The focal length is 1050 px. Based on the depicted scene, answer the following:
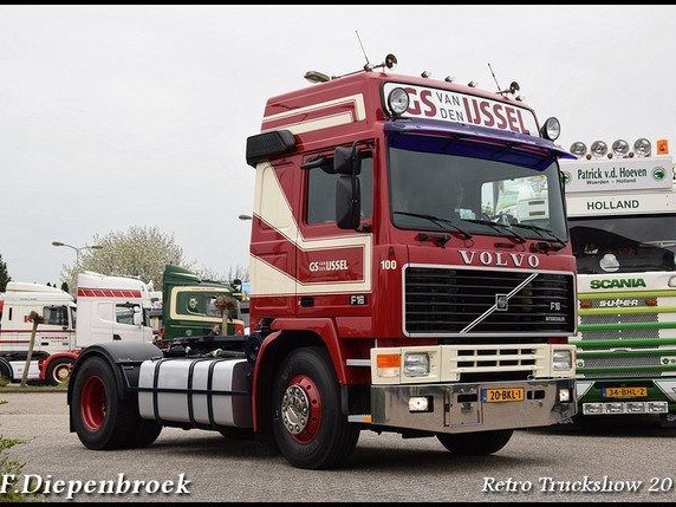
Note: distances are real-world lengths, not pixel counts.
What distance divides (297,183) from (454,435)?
3273 mm

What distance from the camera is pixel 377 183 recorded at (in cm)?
962

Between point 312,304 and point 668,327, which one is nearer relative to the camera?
point 312,304

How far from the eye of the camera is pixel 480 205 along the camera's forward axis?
1015cm

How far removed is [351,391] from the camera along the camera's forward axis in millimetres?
9633

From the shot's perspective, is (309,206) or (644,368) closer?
(309,206)

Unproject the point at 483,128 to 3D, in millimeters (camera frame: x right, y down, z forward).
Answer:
(1450, -1245, 10458)

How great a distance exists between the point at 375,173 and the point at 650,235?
595 centimetres

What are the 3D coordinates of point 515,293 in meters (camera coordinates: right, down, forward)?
(1.70, 0.38, 10.08)

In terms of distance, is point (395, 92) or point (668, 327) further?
point (668, 327)

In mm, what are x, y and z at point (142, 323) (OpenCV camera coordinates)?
(-6170, 2199, 33167)

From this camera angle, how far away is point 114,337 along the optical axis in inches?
1281

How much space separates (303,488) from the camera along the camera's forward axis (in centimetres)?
873

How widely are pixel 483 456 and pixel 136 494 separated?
4277 millimetres

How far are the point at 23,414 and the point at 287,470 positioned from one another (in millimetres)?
10891

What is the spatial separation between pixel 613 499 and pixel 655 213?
7006 mm

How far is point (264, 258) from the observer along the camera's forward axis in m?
10.8

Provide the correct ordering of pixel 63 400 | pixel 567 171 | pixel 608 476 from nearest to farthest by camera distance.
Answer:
pixel 608 476, pixel 567 171, pixel 63 400

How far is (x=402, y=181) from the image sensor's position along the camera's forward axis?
31.8 feet

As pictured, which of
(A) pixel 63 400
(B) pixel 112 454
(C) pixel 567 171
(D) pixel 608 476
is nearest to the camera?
(D) pixel 608 476

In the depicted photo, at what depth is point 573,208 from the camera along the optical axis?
1451 centimetres

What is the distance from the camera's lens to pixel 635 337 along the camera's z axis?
13669 mm

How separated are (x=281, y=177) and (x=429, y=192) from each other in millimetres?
1735
